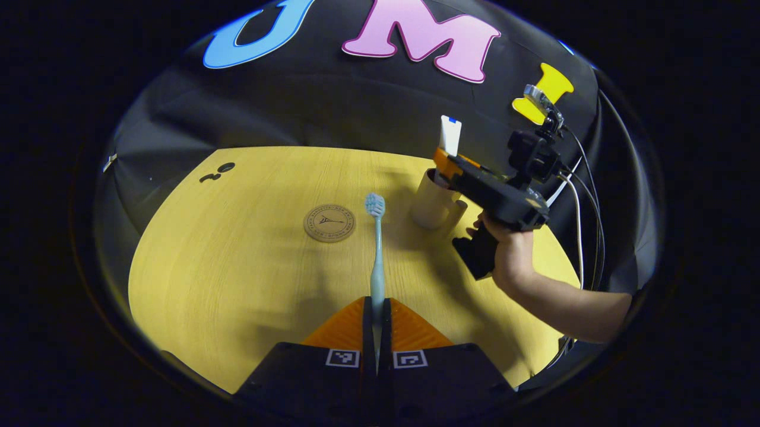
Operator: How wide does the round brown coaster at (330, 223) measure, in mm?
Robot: 86 mm, roughly.
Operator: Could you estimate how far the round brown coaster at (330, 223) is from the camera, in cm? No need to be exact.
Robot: Close to 31 cm.
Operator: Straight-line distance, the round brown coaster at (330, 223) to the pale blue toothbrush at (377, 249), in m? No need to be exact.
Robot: Approximately 0.18 m.
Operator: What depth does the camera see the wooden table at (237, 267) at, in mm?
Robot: Roughly 207 mm.
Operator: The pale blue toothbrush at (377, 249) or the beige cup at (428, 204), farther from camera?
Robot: It's the beige cup.
